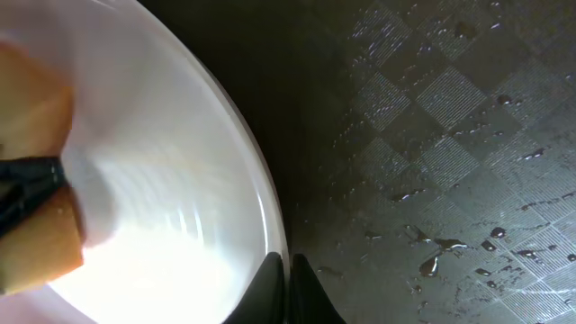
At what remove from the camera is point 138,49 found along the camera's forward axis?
0.304 ft

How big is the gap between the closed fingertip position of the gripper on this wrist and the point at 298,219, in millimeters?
17

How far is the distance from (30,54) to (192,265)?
3.80 inches

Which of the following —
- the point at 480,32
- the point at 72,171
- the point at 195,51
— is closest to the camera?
the point at 480,32

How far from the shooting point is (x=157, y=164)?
10.5 cm

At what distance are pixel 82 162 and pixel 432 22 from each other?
128mm

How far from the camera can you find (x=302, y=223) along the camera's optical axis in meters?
0.10

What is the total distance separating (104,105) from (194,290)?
0.259 ft

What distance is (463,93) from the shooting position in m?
0.08

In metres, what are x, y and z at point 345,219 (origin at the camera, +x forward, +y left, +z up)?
(0.096, -0.020, -0.019)

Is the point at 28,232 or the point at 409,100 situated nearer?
the point at 409,100

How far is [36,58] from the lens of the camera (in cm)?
10.2

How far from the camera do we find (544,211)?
0.258 feet

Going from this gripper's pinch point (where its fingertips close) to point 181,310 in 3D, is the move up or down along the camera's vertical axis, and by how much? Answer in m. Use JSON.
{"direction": "down", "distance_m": 0.029}

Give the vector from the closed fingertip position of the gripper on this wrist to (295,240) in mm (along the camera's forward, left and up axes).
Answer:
(10, -4, 6)

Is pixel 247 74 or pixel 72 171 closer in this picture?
pixel 247 74

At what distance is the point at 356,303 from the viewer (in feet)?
0.35

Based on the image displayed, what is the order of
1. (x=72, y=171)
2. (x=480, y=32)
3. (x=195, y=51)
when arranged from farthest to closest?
(x=72, y=171) → (x=195, y=51) → (x=480, y=32)

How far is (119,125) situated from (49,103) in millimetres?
21

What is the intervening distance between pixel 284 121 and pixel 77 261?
105mm

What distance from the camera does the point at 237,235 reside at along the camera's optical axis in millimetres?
106

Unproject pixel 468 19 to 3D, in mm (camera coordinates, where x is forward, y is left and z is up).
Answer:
(70, -45, 34)

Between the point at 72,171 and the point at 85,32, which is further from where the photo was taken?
the point at 72,171

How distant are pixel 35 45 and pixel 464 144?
0.14 metres

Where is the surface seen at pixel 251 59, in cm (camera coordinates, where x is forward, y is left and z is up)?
(8.9, 1.0, 3.1)

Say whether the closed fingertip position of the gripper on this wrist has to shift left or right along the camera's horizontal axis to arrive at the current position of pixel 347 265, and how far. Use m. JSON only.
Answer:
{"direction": "right", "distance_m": 0.022}

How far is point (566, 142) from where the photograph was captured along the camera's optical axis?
0.237 feet
